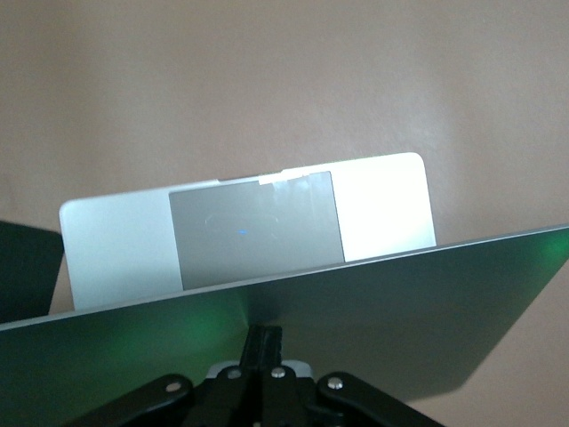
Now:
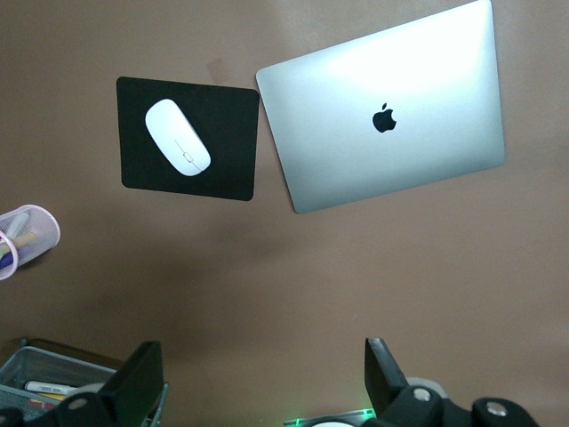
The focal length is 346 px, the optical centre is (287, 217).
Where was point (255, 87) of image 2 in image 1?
[61, 229]
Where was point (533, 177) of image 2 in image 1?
[496, 410]
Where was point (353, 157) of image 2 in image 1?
hidden
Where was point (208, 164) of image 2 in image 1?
out of view
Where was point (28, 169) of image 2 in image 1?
out of view
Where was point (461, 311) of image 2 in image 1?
out of view
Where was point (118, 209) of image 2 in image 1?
out of view
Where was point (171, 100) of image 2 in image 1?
out of view
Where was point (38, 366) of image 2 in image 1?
out of view
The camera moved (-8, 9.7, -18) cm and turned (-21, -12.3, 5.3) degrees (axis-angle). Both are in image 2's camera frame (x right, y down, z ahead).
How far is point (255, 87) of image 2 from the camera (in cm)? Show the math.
Same point in image 1: (61, 229)
Lens distortion: small
With the camera's turn undone = (61, 229) rotated by (21, 12.3, -5.3) degrees = (145, 120)
Disparity in x = 145 − 255 = -110 px
Pixels from centre = 145 − 287 = -142 px
Depth = (focal length × move right − pixels from centre × move ahead) / disparity = (346 × (-8) − (-142) × (-18)) / (-110) = (-2768 − 2556) / (-110) = -5324 / (-110) = 48.4 cm
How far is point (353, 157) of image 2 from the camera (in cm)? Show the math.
Same point in image 1: hidden, so can't triangulate
Depth by eye ≈ 49.0 cm
